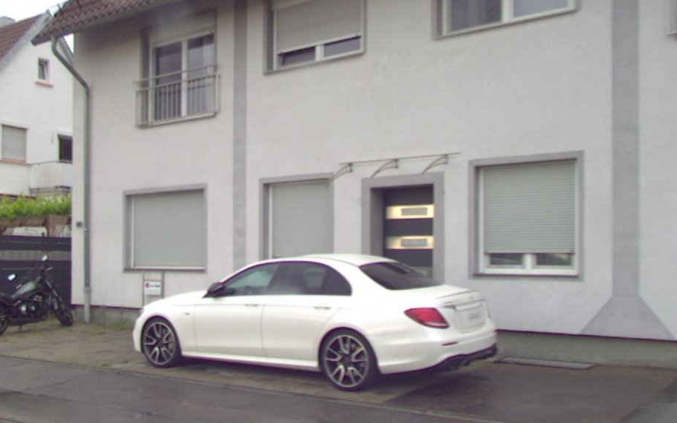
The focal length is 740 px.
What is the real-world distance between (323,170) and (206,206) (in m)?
2.57

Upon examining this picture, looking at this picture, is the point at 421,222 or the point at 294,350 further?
the point at 421,222

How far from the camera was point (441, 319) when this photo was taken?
7648mm

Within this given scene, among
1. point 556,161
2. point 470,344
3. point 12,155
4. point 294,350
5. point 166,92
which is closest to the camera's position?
point 470,344

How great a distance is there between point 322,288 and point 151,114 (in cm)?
757

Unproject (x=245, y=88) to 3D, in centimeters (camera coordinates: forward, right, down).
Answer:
(1291, -165, -209)

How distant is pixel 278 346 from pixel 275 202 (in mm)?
4470

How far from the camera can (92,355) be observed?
33.9ft

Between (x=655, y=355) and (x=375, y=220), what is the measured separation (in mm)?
4199

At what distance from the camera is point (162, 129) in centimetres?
1397

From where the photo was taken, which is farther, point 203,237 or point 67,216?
point 67,216

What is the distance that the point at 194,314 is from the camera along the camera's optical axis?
920 centimetres

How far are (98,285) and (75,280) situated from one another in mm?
2740

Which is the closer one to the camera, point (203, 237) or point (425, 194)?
point (425, 194)

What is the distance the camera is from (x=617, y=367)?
366 inches

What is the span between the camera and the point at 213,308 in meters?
9.05

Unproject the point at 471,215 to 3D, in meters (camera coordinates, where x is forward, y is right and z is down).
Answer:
(10.62, 1.82, 0.06)

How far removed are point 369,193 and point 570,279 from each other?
316 centimetres

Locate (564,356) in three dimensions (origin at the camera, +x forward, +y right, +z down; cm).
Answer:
(970, 282, 179)

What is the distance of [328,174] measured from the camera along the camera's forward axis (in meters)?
12.1

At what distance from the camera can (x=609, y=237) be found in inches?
381

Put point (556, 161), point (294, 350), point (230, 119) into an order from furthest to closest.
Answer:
point (230, 119), point (556, 161), point (294, 350)

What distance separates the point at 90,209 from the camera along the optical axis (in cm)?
1506
